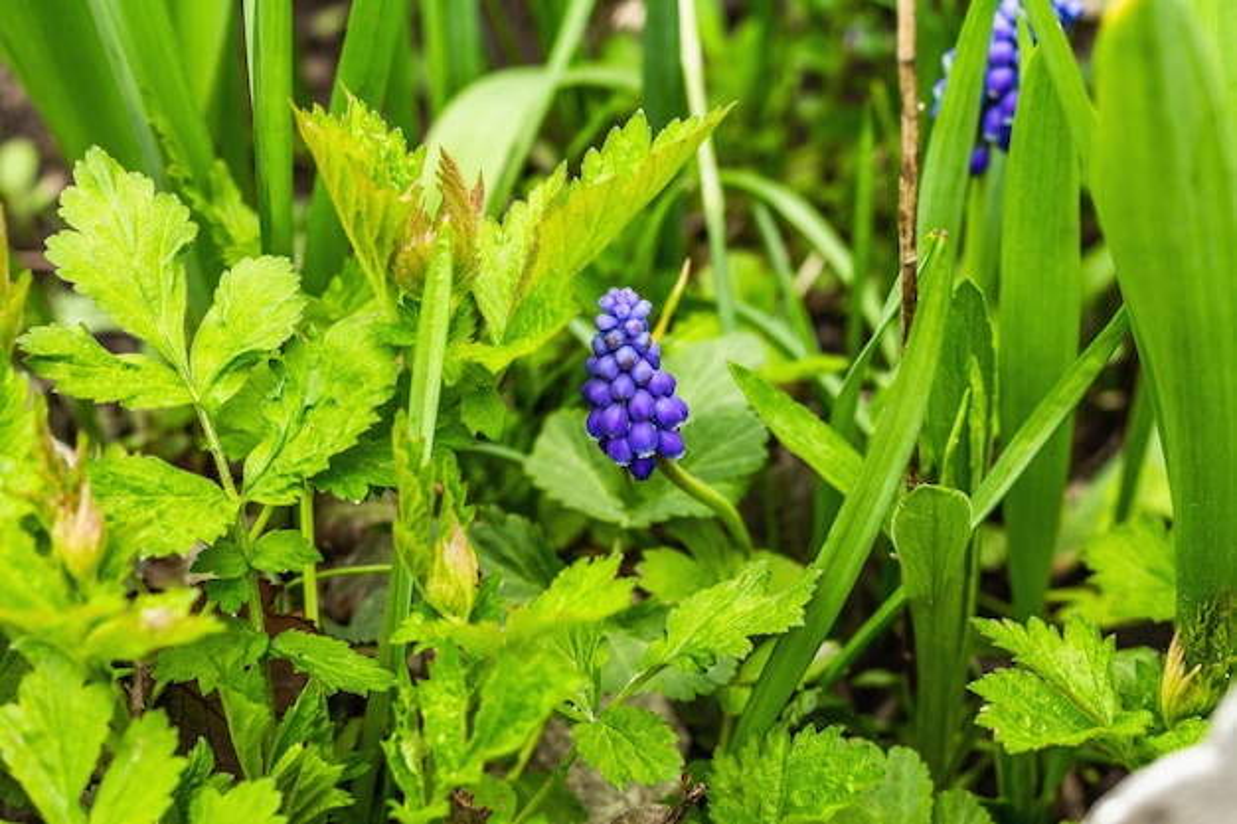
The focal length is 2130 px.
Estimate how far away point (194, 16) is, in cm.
55.1
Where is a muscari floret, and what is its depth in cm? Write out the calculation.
Position in the image: (631, 388)
Endpoints: (613, 289), (645, 479)
Size in pixels = √((645 - 613)² + (479 - 289)²) = 193 px
Actual size ≈ 3.8 cm
Depth = focal length × actual size / size in pixels = 2130 × 3.8 / 193 = 41.9 cm
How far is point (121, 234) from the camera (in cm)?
41.0
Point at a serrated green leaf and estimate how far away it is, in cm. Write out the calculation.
Position in the image: (574, 234)
Endpoints: (471, 350), (718, 109)
Size in pixels = √((718 - 471)² + (350 - 109)²) = 345 px
Actual size ≈ 6.5 cm
Depth = focal length × actual size / size in pixels = 2130 × 6.5 / 345 = 40.1 cm
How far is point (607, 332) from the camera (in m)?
0.421
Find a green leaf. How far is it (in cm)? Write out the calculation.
Position in the image: (1038, 319)
Endpoints: (1030, 611), (1042, 50)
Size in pixels = √((1042 - 1030)² + (611 - 50)²) = 561 px
Actual size ≈ 11.7 cm
Depth = focal length × actual size / size in pixels = 2130 × 11.7 / 561 = 44.4 cm
